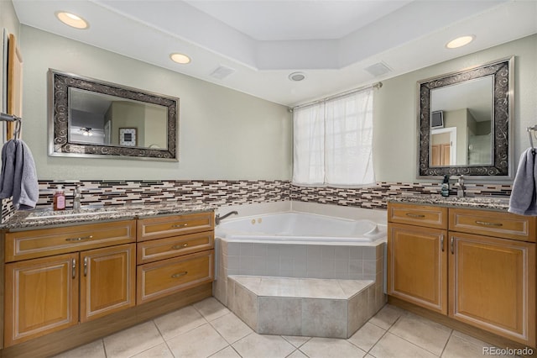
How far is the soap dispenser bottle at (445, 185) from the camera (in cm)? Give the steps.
Edges: (445, 174), (445, 197)
True size: about 20.6 cm
Size in pixels = 197 - 174 = 23 px
Focal length: about 240 px
Depth = focal length * true size / size in pixels = 240 * 20.6 / 23 = 215.0 cm
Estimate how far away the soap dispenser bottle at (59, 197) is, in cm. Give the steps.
Edges: (59, 185), (59, 210)
True size: about 19.1 cm
Size in pixels = 210 - 185 = 25 px
Depth = focal length * true size / size in pixels = 240 * 19.1 / 25 = 183.4 cm
